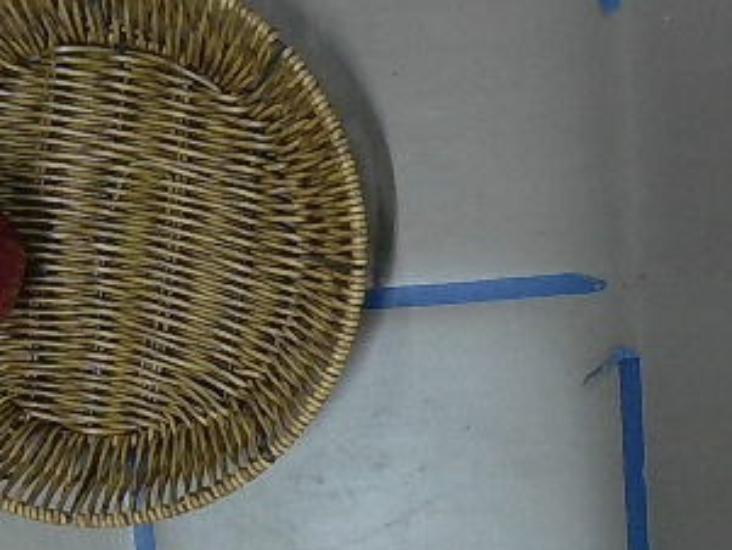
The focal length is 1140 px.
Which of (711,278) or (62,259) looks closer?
(711,278)

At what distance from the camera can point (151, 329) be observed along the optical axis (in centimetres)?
54.3

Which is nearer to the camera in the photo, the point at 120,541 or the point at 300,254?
the point at 300,254

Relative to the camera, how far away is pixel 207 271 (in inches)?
21.14

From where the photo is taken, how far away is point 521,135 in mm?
519

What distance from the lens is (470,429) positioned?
1.753ft

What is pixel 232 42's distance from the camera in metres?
0.51

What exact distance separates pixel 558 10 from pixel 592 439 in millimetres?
197

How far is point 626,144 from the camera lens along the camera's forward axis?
51.3 cm

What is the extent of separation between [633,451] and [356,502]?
13.5 cm

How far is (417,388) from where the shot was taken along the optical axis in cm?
53.6

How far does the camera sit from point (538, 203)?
521 mm

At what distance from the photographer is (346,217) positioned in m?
0.50

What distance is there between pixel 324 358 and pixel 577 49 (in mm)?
179

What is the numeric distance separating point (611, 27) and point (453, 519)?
240 mm

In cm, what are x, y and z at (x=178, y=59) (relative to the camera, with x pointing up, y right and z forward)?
(9.5, -8.3, 53.0)

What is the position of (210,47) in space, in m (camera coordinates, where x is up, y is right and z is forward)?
(0.099, -0.067, 0.520)

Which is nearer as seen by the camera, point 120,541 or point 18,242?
point 18,242

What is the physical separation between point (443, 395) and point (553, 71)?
157 millimetres

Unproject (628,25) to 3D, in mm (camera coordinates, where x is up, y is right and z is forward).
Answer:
(111, 117, 508)

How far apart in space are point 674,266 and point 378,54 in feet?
0.54
